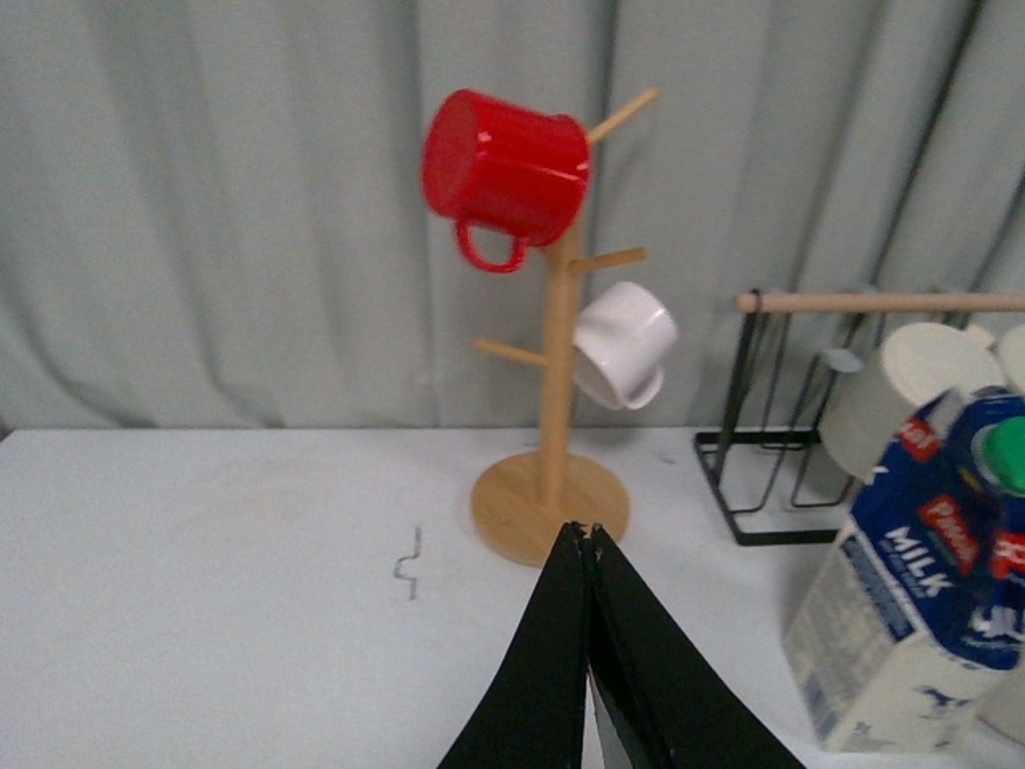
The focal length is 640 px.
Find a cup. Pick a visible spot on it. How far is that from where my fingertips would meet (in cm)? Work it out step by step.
Where the fingertips would meet: at (568, 528), depth ≈ 10.2 cm
Cup: at (506, 167), depth ≈ 32.1 cm
Forward = object depth − fingertip depth = 32.1 − 10.2 = 21.9 cm
Right of the fingertips ≈ -1.2 cm
Down from the fingertips ≈ -13.5 cm
Distance = √(forward² + right² + down²) = √(21.9² + (-1.2)² + (-13.5)²) = 25.8 cm
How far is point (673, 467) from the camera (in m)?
0.563
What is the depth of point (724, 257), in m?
0.497
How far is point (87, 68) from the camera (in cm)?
39.1
